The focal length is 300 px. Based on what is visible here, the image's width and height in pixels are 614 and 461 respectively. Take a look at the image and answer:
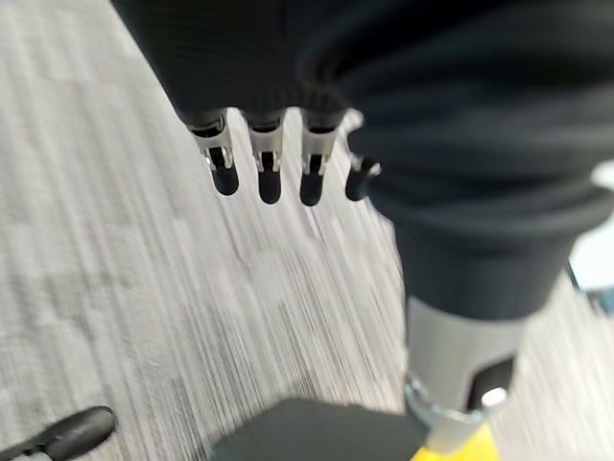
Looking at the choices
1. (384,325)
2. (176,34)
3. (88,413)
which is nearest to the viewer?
(176,34)

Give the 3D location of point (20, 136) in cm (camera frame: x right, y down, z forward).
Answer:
(-53.3, -20.2, 54.3)

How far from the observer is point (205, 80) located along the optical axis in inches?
2.98

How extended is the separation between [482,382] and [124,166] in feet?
2.371

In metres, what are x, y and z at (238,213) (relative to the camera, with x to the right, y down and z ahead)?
(-0.180, -0.081, 0.719)

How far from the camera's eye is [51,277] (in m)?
0.506

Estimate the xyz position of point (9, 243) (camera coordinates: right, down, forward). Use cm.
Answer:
(-49.8, -0.7, 48.9)

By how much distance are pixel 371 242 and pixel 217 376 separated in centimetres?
55.2

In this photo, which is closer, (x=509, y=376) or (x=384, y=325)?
(x=509, y=376)

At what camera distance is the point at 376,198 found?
61mm

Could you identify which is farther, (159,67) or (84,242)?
(84,242)

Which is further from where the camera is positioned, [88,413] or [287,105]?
[88,413]

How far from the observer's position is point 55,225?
531 millimetres

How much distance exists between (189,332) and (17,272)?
28.9 cm

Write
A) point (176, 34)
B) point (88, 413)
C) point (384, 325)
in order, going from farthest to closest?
1. point (384, 325)
2. point (88, 413)
3. point (176, 34)

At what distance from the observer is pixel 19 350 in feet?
1.507

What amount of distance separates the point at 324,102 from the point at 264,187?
0.443ft

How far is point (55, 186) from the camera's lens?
54.9 centimetres

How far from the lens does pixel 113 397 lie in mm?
509

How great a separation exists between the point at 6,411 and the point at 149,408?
0.637ft

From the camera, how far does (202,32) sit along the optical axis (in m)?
0.061

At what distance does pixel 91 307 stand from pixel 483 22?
0.645 meters

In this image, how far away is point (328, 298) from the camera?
80.0 cm
